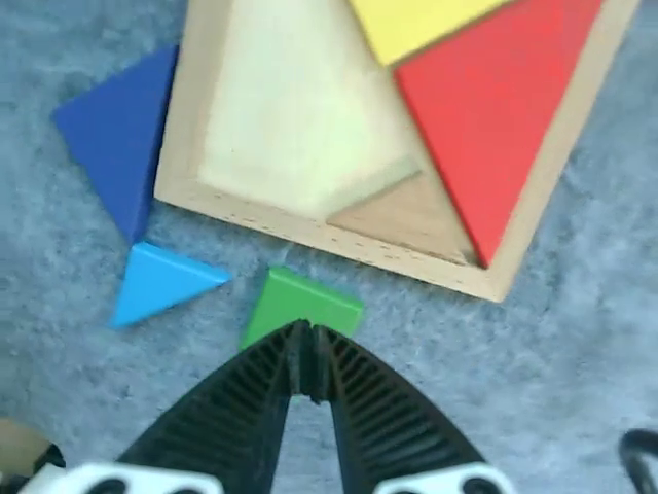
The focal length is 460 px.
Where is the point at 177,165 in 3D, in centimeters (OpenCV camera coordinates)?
(-5.2, -2.6, 14.7)

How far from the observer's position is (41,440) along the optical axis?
0.628 feet

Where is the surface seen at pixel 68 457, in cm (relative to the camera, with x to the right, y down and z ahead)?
(-11.3, 8.7, 19.3)

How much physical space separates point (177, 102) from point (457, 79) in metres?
0.084

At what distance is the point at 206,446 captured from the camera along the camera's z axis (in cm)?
8.2

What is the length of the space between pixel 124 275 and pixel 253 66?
8.2 centimetres

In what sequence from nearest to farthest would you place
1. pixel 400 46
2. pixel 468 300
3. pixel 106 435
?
pixel 400 46
pixel 468 300
pixel 106 435

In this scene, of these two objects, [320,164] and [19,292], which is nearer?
[320,164]

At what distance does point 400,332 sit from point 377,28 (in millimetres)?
101

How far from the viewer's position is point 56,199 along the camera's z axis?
0.163 meters

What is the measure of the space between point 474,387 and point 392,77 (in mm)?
113

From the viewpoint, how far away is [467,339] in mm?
167

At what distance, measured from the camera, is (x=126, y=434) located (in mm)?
187

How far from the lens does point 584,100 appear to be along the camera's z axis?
0.443 feet

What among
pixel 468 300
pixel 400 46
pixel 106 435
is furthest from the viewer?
pixel 106 435

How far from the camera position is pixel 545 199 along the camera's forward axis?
5.66 inches

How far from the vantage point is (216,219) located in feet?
0.529

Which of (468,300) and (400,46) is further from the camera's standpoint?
(468,300)

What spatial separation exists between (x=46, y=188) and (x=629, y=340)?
0.210m

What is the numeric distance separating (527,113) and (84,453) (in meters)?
0.210

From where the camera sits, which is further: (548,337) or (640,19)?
(548,337)

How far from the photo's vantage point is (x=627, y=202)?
5.92 inches

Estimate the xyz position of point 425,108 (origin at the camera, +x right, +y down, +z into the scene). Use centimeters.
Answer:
(2.5, -4.1, 13.8)
